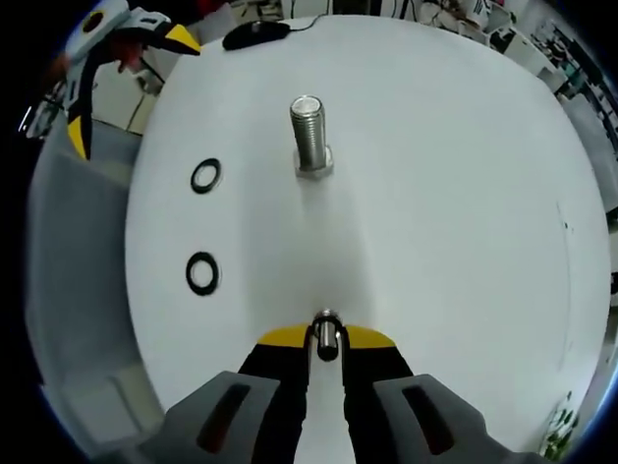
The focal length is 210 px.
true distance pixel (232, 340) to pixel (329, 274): 9.2 cm
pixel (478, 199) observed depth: 14.3 cm
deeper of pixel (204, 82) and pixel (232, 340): Pixel (204, 82)
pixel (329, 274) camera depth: 14.3 cm
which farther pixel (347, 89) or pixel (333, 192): Pixel (347, 89)
